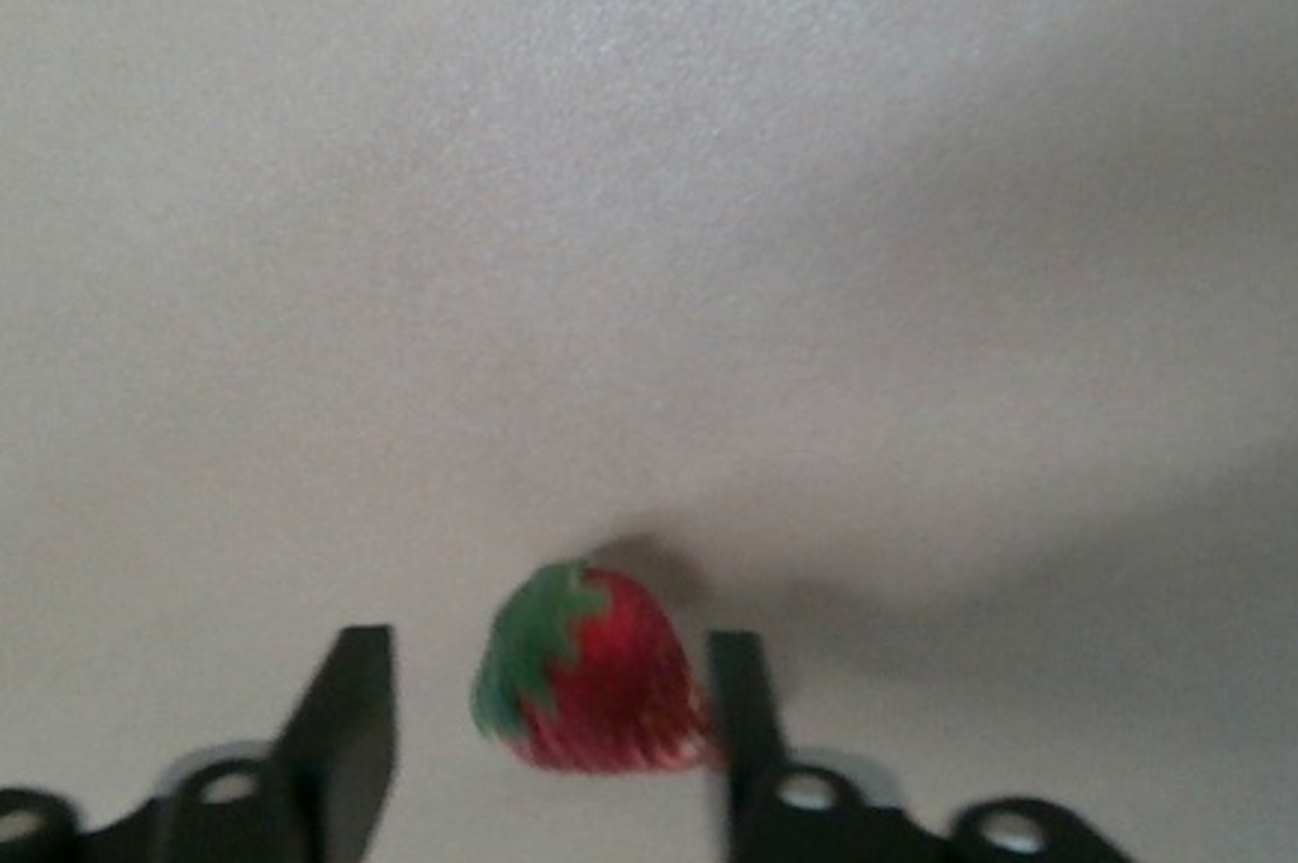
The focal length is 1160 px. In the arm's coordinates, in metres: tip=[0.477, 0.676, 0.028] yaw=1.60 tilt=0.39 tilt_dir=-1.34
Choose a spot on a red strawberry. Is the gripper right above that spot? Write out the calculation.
Red strawberry: at (584, 679)
Where the gripper would land: (567, 678)
Error right in the image ≈ 0.002 m
Error up in the image ≈ 0.000 m
Image right, in the arm's axes = (cos(yaw), sin(yaw)) = (cos(1.60), sin(1.60)) = (-0.029, 1.000)
Image up, in the arm's axes = (-sin(yaw), cos(yaw)) = (-1.000, -0.029)
Move = error right · image right + error up · image up = 0.002 · (-0.029, 1.000) + 0.000 · (-1.000, -0.029) = (0.000, 0.002) m
Target = tip + move = (0.477, 0.676) + (0.000, 0.002) = (0.477, 0.678) m
Length of the move = √(0.000² + 0.002²) = 0.002 m
Lined up (within 0.02 m)? 0.002 < 0.02, so yes
